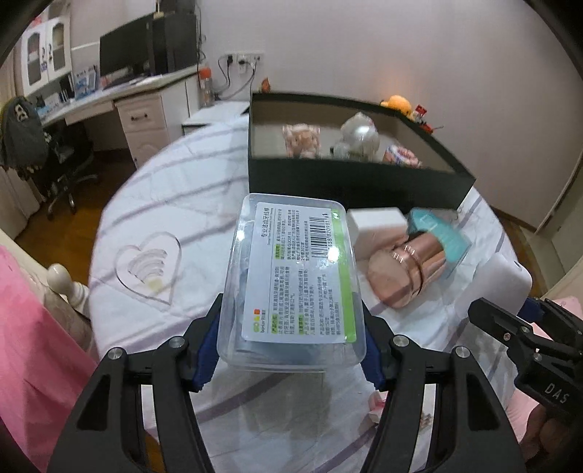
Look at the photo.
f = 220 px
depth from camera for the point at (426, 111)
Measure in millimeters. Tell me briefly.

1078 mm.

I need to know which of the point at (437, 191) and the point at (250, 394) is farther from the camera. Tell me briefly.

Looks like the point at (437, 191).

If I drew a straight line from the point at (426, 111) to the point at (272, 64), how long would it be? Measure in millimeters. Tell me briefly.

Approximately 1028 mm.

